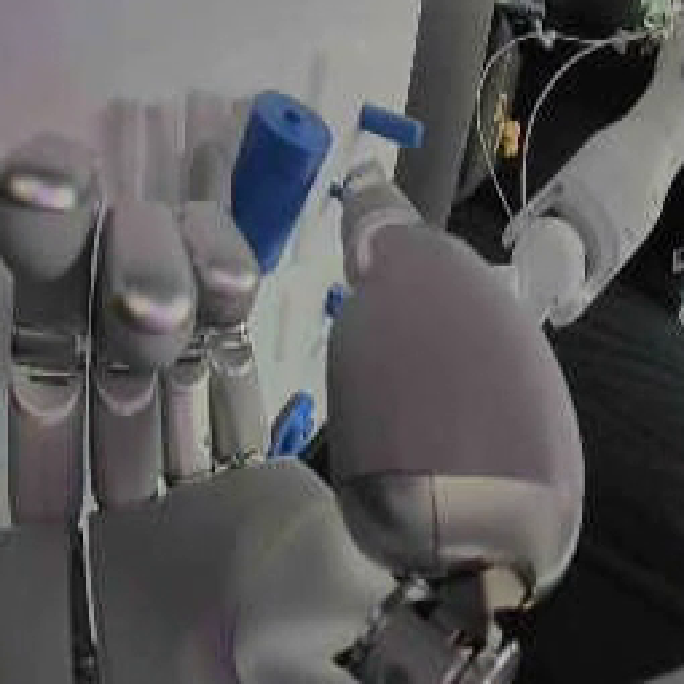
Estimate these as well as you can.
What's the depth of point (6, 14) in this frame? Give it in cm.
It's about 5.0 centimetres away.
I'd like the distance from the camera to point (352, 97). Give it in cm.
21.5 centimetres, roughly.
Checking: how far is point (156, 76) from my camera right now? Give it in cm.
10.0 centimetres or so.
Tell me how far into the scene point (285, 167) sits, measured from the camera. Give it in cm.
I'd estimate 12.6 centimetres.
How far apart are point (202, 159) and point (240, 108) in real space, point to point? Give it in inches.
Somewhere around 1.0 inches.
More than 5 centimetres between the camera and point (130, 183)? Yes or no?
Yes.
